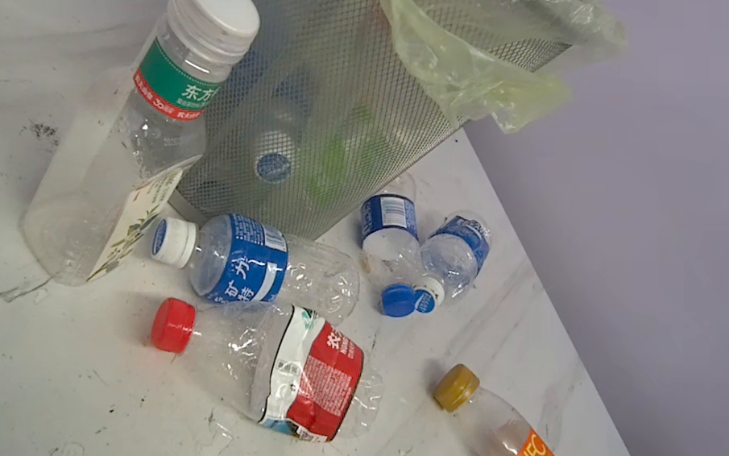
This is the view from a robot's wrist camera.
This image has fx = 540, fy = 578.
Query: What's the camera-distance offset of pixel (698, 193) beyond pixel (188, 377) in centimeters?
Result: 44.3
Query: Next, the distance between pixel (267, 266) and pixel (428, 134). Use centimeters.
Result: 13.8
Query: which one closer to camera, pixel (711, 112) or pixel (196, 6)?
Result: pixel (196, 6)
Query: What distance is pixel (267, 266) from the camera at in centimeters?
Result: 37.6
